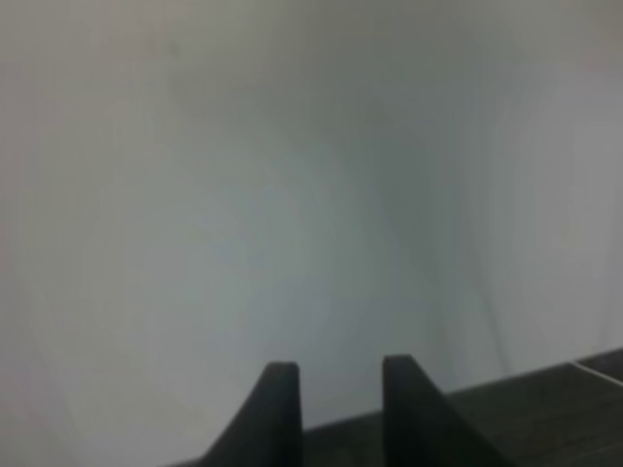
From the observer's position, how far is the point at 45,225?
0.295 meters

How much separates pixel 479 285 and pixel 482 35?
0.132 metres

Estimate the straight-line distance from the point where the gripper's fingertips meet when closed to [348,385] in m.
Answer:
0.220

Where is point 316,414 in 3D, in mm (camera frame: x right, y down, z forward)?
(2, 101, 333)

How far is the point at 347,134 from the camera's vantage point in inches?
11.97

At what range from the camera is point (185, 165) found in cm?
29.7

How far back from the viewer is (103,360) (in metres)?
0.312

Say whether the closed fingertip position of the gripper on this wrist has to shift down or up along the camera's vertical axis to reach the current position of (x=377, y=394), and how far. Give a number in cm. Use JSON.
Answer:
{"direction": "down", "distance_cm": 6.1}

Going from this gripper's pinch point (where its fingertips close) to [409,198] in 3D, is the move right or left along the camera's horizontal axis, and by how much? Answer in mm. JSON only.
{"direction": "right", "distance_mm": 48}

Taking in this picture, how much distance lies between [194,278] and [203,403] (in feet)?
0.231

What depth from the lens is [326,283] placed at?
1.046ft

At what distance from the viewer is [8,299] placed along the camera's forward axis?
0.985 ft

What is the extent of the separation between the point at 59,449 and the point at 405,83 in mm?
255

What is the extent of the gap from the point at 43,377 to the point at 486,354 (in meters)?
0.240

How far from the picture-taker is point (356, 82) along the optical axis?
0.299 metres

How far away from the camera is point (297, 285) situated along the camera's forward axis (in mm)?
317

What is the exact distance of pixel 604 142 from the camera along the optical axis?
0.321 metres

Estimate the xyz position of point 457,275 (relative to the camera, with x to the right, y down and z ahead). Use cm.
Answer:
(7.9, 2.3, 32.7)

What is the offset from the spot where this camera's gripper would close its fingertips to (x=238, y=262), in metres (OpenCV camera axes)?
(-0.042, -0.015, 0.190)

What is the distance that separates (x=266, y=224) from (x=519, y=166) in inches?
5.44

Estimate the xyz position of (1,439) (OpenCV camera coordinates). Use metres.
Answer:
(-0.164, 0.108, 0.314)

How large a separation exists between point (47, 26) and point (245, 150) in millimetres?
106
